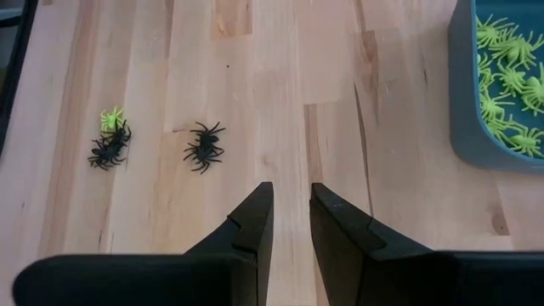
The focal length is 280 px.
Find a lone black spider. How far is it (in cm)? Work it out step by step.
Position in the image: (203, 145)
Opposite edges: (202, 173), (206, 127)
Apparent span = sqrt((206 - 202)**2 + (173 - 127)**2) = 46 px
True span ~ 4.2 cm
Distance from the camera = focal length * true span / apparent span = 280 * 4.2 / 46 = 25.6 cm
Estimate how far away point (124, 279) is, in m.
0.036
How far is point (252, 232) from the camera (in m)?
0.067
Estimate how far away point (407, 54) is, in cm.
22.9
